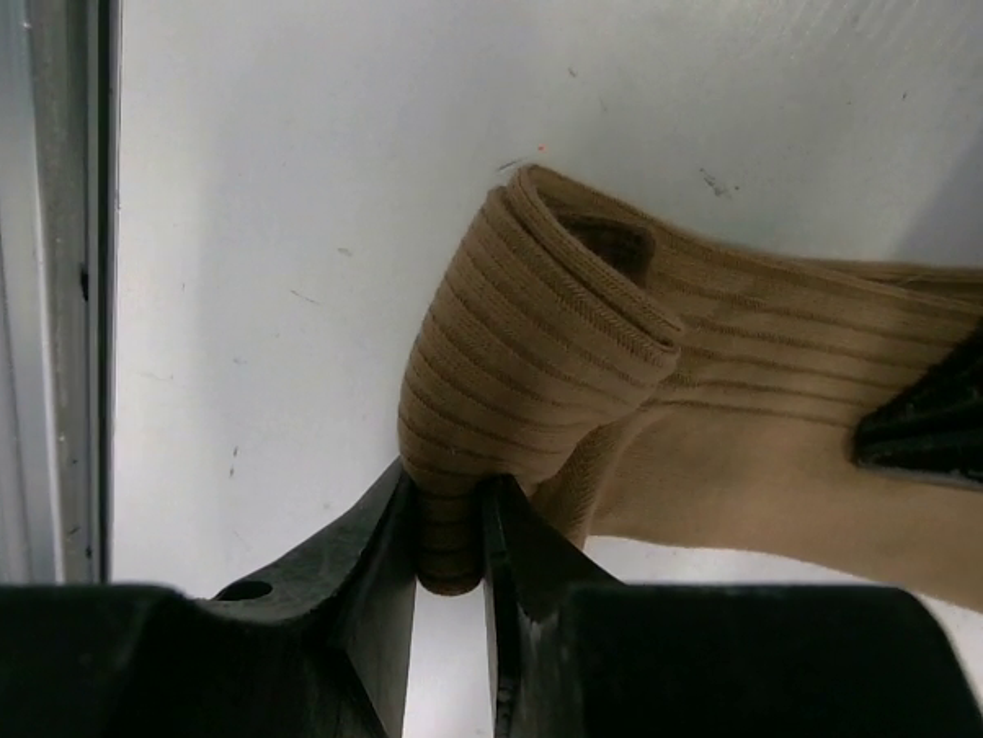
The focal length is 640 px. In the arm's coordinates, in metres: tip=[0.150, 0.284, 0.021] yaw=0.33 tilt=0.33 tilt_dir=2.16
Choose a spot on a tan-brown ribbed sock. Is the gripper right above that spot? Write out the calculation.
Tan-brown ribbed sock: at (636, 371)
Spot straight below the gripper: (450, 468)
Offset right in the image ≈ 0.036 m
Offset up in the image ≈ 0.037 m
Image right, in the arm's axes = (cos(yaw), sin(yaw)) = (cos(0.33), sin(0.33)) = (0.946, 0.324)
Image up, in the arm's axes = (-sin(yaw), cos(yaw)) = (-0.324, 0.946)
Move = offset right · image right + offset up · image up = 0.036 · (0.946, 0.324) + 0.037 · (-0.324, 0.946) = (0.022, 0.047) m
New position = tip + move = (0.150, 0.284) + (0.022, 0.047) = (0.172, 0.331) m
Distance to move = √(0.022² + 0.047²) = 0.052 m
Lined up (within 0.02 m)? 0.052 ≥ 0.02, so no
